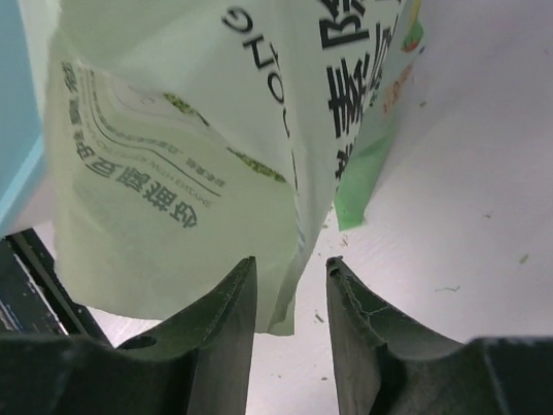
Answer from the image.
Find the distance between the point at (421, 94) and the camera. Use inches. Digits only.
11.0

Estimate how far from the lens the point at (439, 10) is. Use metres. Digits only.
0.269

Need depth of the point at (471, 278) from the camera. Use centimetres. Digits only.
27.2

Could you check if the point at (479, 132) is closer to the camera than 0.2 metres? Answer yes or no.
No.

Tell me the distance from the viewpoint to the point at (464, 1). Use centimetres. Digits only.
26.2

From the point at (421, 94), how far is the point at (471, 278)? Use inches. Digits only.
5.3

